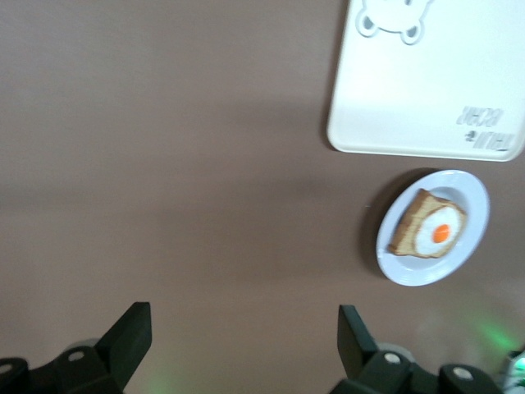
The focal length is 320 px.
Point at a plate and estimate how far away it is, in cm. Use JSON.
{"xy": [458, 186], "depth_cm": 52.3}
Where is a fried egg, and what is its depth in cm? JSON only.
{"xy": [440, 229], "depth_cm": 52.2}
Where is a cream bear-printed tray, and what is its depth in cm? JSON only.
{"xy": [431, 78], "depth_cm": 46.9}
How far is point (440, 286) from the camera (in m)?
0.646
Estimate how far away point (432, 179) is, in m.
0.500
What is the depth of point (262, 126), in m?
0.432
